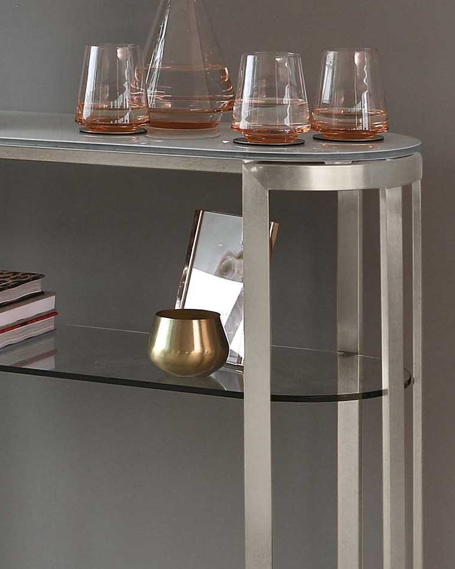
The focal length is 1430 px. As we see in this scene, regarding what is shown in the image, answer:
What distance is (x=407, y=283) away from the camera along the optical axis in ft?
7.02

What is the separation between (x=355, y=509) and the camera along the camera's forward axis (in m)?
2.13

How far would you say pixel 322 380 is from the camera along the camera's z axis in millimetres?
1973

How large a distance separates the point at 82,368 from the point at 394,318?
444 mm

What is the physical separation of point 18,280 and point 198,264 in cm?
28

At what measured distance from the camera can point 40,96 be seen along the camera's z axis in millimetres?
2317

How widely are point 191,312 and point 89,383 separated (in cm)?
42

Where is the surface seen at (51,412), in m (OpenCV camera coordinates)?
(-0.29, 0.21, 2.38)

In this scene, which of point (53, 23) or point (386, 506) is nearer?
point (386, 506)

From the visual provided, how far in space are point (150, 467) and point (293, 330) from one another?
34cm

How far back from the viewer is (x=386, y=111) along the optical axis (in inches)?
79.0

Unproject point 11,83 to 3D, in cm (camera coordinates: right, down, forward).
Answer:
(-36, -33, 233)

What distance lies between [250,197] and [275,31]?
0.46m

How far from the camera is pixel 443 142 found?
210 cm

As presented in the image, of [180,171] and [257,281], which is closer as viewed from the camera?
[257,281]

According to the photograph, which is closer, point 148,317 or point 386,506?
point 386,506

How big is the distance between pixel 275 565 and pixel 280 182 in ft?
2.44

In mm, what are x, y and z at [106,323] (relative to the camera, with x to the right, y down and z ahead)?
(-195, 63, 2309)

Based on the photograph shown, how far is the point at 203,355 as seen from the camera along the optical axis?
6.37ft

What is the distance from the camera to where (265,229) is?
5.98ft

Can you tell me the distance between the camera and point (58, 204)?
2323 mm
